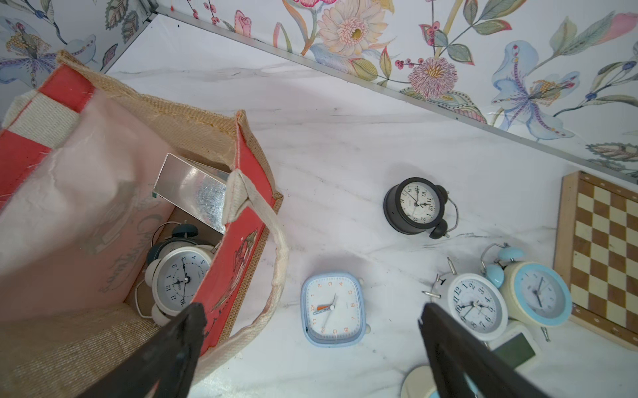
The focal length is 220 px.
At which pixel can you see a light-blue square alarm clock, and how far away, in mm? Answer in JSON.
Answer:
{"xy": [334, 308], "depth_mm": 324}

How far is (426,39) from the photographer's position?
40.1 cm

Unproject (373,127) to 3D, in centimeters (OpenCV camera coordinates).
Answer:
(12.6, -12.1, 45.4)

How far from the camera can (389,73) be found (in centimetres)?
48.0

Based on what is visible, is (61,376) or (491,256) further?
(491,256)

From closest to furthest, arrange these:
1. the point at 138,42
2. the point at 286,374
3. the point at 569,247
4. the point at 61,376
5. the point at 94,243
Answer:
the point at 61,376, the point at 94,243, the point at 286,374, the point at 569,247, the point at 138,42

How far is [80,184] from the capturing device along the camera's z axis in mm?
247

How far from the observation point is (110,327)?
0.24 m

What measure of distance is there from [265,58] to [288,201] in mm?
318

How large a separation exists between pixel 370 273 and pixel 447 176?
228 mm

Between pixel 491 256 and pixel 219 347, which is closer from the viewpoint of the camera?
pixel 219 347

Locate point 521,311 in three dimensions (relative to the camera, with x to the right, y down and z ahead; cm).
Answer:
(29.0, 15.6, 30.8)

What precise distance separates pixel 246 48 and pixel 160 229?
1.323 ft

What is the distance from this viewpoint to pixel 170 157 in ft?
1.00

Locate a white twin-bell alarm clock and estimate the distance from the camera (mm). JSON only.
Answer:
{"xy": [180, 276], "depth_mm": 269}

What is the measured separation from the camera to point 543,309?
0.31m

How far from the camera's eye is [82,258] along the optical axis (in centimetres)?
27.7

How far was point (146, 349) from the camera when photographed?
0.07 meters

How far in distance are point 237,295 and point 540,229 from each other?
20.94 inches
